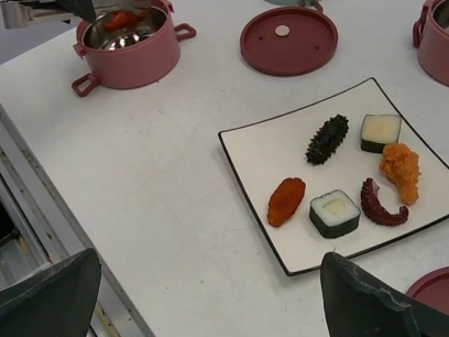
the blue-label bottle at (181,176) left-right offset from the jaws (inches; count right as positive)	no blue-label bottle in this image
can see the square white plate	yes
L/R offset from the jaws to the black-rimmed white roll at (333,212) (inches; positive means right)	+4
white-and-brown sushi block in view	yes
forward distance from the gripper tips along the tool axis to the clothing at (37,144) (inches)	not in frame
